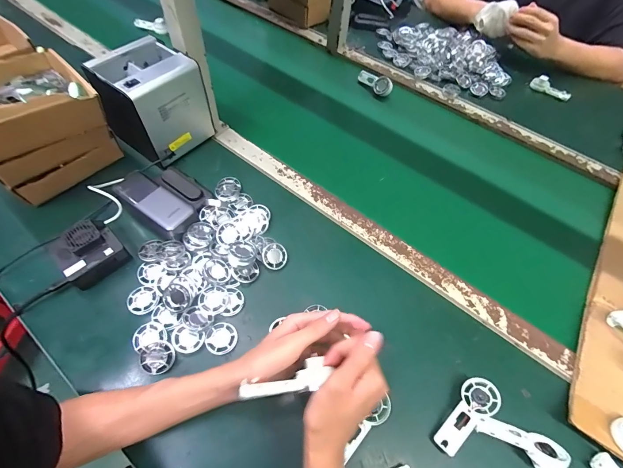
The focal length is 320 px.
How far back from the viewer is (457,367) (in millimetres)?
407

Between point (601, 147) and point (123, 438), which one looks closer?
point (123, 438)

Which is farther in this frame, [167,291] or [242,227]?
[242,227]

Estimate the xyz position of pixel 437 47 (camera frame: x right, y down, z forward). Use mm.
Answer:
(316, -470, 802)

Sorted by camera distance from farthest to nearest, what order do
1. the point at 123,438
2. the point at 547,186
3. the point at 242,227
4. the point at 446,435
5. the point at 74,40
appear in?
1. the point at 74,40
2. the point at 547,186
3. the point at 242,227
4. the point at 446,435
5. the point at 123,438

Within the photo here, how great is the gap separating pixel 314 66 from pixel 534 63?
23.60 inches

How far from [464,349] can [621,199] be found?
1.509 feet

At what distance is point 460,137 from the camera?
0.727 m

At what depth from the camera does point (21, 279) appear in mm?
426

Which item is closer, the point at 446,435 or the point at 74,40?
the point at 446,435

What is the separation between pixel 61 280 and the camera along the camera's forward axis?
422 mm

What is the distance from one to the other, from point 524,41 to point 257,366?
3.151 ft

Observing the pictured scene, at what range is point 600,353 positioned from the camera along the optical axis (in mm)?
427

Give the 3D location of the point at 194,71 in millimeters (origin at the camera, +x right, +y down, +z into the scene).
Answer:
(-183, -254, 495)

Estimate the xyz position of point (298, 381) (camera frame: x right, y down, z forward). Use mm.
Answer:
(-12, 141, 302)

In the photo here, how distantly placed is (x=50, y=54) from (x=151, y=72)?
0.157 m

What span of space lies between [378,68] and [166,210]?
64.5cm

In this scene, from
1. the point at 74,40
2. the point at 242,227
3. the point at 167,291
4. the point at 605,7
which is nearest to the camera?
the point at 167,291

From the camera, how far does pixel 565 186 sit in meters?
0.634

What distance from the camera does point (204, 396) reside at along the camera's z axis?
317 mm

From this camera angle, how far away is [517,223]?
1.844ft

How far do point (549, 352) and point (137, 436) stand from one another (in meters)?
0.511

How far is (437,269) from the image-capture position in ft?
1.618
